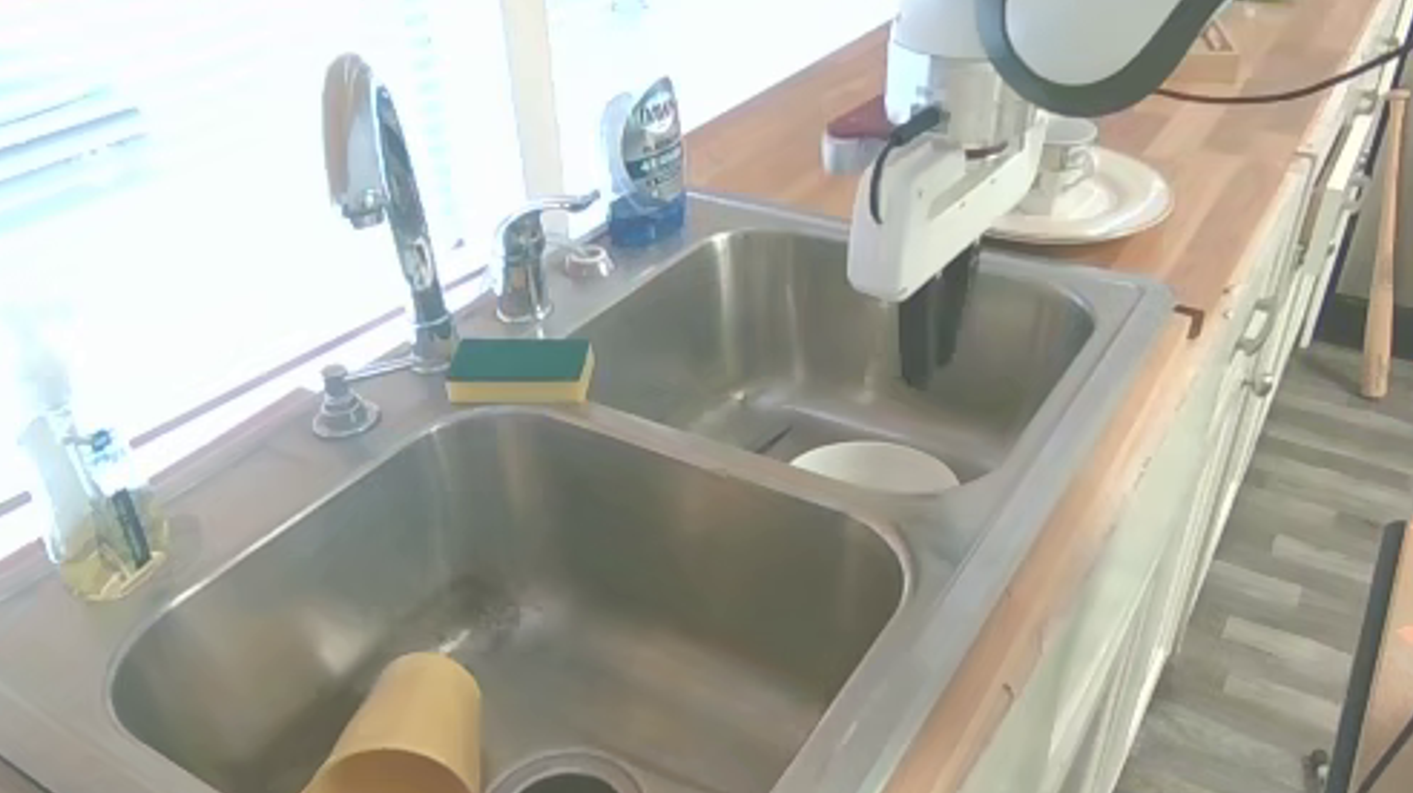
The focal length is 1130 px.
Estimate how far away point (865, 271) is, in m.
0.64
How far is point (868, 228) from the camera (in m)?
0.63
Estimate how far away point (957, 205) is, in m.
0.67
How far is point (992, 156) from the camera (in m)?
0.66
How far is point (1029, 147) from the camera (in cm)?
74.4
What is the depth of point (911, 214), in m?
0.62
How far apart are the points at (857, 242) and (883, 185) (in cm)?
3.9
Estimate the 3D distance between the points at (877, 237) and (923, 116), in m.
0.07
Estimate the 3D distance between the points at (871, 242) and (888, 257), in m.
0.01
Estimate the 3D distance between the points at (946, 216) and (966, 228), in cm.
3.7
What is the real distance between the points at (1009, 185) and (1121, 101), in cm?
21.5
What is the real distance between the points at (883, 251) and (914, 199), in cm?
3.3
